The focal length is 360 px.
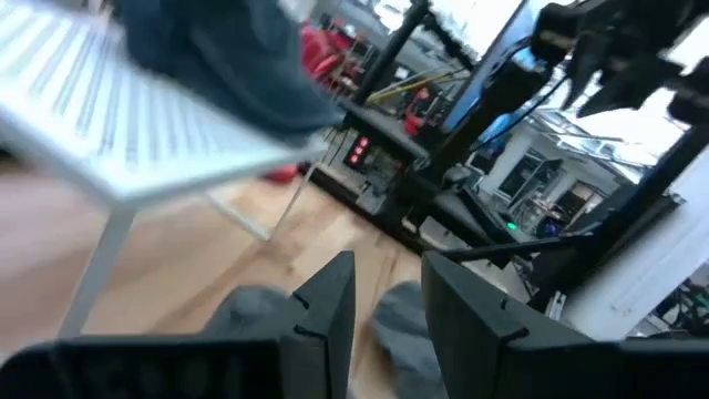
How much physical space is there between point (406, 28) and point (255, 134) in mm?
1034

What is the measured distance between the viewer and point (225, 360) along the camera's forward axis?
0.115 feet

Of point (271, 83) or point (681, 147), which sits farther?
point (681, 147)

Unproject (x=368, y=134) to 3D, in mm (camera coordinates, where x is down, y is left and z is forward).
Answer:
(-218, -34, 1141)

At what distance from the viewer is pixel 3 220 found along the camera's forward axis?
0.31m

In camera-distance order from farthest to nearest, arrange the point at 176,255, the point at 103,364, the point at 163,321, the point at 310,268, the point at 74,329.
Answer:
1. the point at 310,268
2. the point at 176,255
3. the point at 163,321
4. the point at 74,329
5. the point at 103,364

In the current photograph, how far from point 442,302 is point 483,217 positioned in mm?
1101

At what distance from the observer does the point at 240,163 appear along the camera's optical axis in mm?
263

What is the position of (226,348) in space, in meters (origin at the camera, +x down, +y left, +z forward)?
(0.014, 0.013, 0.035)

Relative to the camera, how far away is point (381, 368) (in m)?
0.40

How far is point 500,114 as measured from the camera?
62.9cm

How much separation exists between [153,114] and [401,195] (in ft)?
1.97

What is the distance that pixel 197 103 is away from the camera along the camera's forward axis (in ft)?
1.05

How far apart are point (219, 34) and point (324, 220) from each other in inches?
14.65

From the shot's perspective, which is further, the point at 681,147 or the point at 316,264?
the point at 681,147

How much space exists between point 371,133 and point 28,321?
0.97 m

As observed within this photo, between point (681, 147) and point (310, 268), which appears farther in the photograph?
point (681, 147)

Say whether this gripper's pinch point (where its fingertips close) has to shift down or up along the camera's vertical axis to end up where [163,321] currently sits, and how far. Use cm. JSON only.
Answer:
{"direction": "down", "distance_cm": 8.3}

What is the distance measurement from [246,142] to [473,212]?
98.7 centimetres

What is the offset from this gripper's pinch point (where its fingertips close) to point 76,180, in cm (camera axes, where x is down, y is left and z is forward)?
(-3.0, 14.1, 5.5)

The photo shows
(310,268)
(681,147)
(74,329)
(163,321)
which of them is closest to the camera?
(74,329)

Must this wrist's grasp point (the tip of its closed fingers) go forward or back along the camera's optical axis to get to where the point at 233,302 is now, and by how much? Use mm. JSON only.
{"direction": "forward", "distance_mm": 130}

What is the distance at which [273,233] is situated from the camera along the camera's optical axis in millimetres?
506

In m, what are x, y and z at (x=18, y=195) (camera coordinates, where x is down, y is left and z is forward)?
(-0.007, 0.324, 0.339)

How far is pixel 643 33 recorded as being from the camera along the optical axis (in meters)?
0.34

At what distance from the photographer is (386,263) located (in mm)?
636

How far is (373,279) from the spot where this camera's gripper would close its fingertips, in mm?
457
